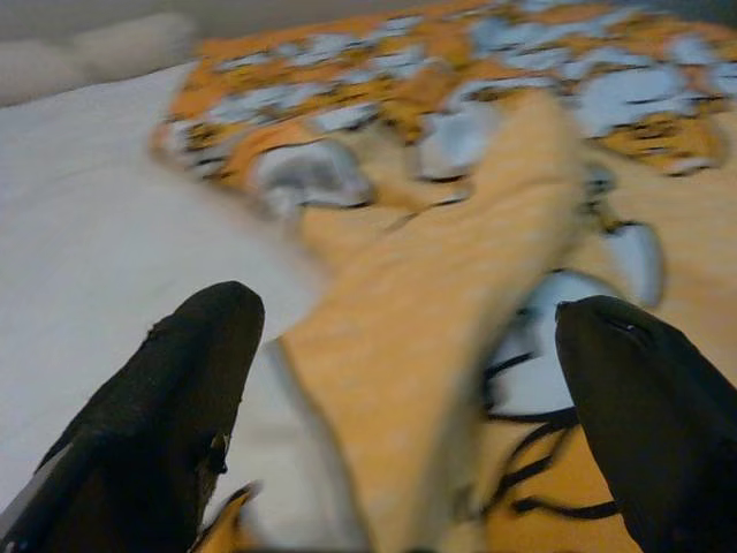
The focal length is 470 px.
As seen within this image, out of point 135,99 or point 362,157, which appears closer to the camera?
point 362,157

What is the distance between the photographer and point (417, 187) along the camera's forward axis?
38.9cm

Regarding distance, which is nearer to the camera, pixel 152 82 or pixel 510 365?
pixel 510 365

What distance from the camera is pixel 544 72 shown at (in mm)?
653

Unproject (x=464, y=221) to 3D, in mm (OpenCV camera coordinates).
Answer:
(65, -42, 330)

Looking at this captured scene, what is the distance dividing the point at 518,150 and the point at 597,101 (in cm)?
23.6

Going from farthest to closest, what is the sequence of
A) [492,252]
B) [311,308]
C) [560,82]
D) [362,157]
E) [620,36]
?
[620,36] → [560,82] → [362,157] → [311,308] → [492,252]

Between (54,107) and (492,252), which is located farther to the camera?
(54,107)

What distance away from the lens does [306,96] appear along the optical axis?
2.199 feet

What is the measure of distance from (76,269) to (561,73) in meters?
0.635

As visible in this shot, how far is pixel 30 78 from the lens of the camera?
89.5 cm

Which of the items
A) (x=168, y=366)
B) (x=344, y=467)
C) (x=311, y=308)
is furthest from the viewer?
(x=311, y=308)

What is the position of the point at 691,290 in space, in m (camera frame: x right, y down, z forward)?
(0.206, 0.006, 0.301)

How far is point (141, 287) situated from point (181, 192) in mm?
149

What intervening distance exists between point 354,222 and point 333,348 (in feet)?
0.469

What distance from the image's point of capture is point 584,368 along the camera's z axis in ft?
0.298

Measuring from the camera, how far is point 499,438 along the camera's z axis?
227 mm

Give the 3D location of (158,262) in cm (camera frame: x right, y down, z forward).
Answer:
(-18.4, -1.7, 40.7)

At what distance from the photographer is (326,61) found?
2.609 feet

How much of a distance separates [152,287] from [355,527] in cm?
26.7

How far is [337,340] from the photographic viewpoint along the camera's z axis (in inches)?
10.98

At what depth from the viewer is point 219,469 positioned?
0.077 meters

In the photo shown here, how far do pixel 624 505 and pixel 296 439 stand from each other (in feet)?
0.604
